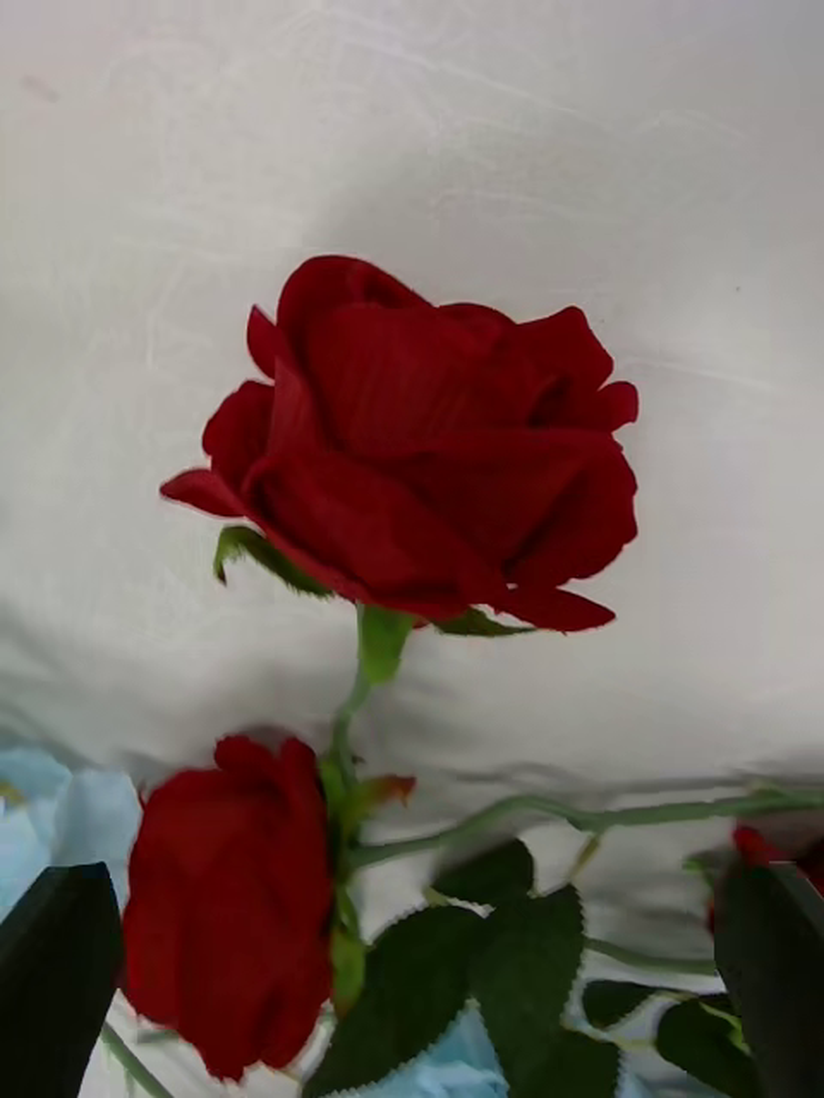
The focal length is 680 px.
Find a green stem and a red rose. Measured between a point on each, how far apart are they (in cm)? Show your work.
Green stem: pixel (759, 802), depth ~ 21.4 cm
Red rose: pixel (227, 917), depth ~ 17.4 cm
Gap across the image ~ 16.1 cm
Depth gap = 21.4 - 17.4 = 4.0 cm
Total distance = sqrt(gap across the image**2 + depth gap**2) = sqrt(16.1**2 + 4.0**2) = 16.6 cm
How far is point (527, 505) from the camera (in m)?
0.120
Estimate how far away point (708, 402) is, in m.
0.159
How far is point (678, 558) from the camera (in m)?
0.179
